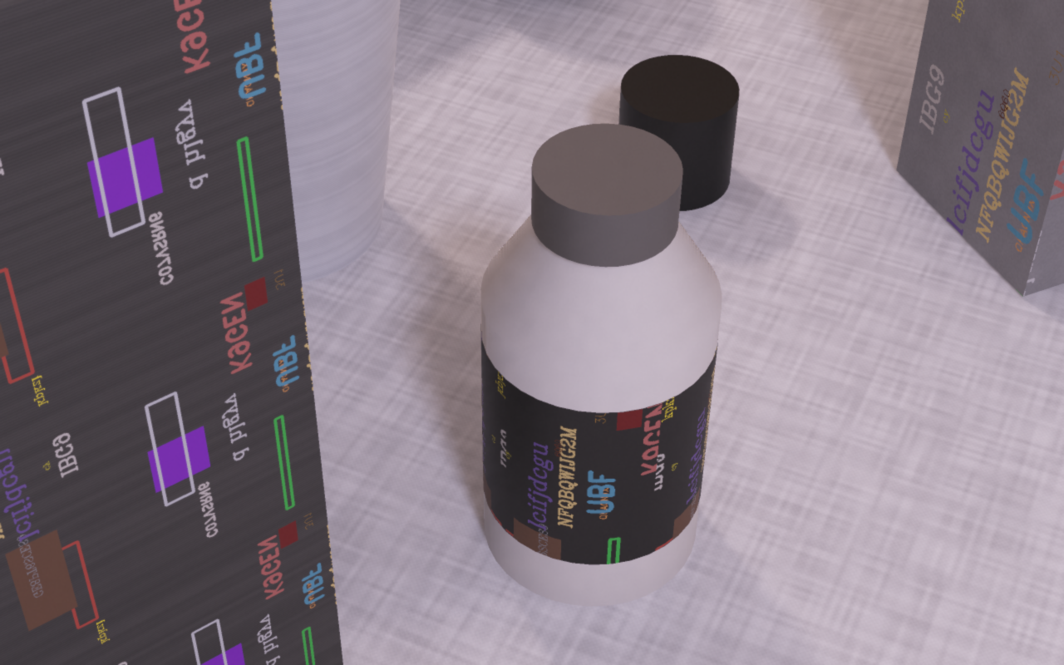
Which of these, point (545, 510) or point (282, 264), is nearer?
point (282, 264)

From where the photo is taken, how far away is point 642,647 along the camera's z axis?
15.14 inches

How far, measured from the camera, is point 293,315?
0.298 meters

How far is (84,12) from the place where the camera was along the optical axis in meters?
0.238

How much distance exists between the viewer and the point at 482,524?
1.348 ft

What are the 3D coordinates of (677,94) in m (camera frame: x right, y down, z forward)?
(0.042, -0.068, 0.488)

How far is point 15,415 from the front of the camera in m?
0.272

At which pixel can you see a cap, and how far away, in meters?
(687, 118), 0.479 meters

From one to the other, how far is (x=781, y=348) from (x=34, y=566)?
0.741ft

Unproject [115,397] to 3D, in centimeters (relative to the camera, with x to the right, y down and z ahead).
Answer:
(-6.9, 1.1, 28.3)

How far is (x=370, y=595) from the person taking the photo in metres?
0.395

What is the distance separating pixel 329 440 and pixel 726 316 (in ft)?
0.376

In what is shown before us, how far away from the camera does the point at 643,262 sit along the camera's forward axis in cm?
34.0

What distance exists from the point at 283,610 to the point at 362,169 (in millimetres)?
152

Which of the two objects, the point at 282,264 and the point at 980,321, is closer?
the point at 282,264

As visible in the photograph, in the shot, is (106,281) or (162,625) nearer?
(106,281)

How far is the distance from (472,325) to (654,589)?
0.331 ft

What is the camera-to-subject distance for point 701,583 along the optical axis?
1.307 feet
